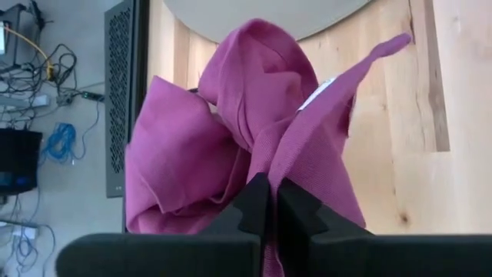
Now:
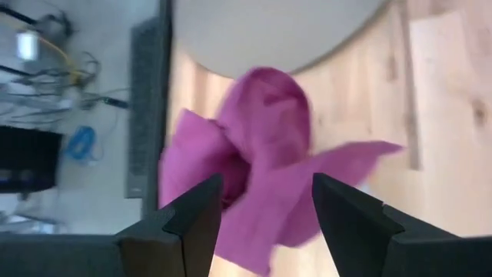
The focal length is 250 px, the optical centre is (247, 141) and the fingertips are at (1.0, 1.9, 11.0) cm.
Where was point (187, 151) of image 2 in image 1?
[159, 132]
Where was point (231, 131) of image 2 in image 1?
[219, 103]
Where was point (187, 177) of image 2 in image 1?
[158, 168]
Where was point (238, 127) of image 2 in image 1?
[229, 96]
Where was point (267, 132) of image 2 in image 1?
[267, 108]
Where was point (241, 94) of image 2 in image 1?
[230, 53]
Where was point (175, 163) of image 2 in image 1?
[142, 150]
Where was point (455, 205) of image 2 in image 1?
out of view
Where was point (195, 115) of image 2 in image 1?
[170, 85]
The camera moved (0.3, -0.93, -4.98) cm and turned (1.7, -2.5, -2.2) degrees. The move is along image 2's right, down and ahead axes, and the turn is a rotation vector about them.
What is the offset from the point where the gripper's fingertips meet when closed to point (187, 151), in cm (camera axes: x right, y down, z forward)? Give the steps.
Same point in image 1: (159, 132)
Lens distortion: small
With the camera's turn undone = (159, 132) rotated by (-1.7, 2.5, 2.2) degrees = (171, 136)
Parallax in x = 171 - 187 = -16 px
Pixels from centre = 171 - 247 = -76 px
Depth = (focal length · move right - pixels from centre · move ahead) / parallax = (250 · 0.3 - (-76) · (-4.98)) / (-16) = (75 - 378.48) / (-16) = -303.48 / (-16) = 19.0 cm
Right of the camera = (x - centre x) · depth / focal length = (187 - 247) · 19.0 / 250 = -4.6 cm
Down from the camera = (y - centre y) · depth / focal length = (151 - 141) · 19.0 / 250 = 0.8 cm
From the fingertips = (right, down, depth) - fingertips = (-4.6, 0.8, 19.0) - (1.0, 1.9, 11.0) = (-5.6, -1.1, 8.0) cm
Between the fingers? no
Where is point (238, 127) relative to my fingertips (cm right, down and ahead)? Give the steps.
Same point in image 1: (229, 96)
Lens distortion: small
With the camera's turn undone = (229, 96) rotated by (-1.7, 2.5, 2.2) degrees = (242, 103)
Parallax in y = 103 - 127 = -24 px
Pixels from centre = 103 - 141 = -38 px
Depth = (focal length · move down - pixels from centre · move ahead) / parallax = (250 · (-0.93) - (-38) · (-4.98)) / (-24) = (-232.5 - 189.24) / (-24) = -421.74 / (-24) = 17.6 cm
Right of the camera = (x - centre x) · depth / focal length = (238 - 247) · 17.6 / 250 = -0.6 cm
Down from the camera = (y - centre y) · depth / focal length = (127 - 141) · 17.6 / 250 = -1.0 cm
From the fingertips = (right, down, depth) - fingertips = (-0.6, -1.0, 17.6) - (1.0, 1.9, 11.0) = (-1.6, -2.9, 6.6) cm
Between the fingers? no
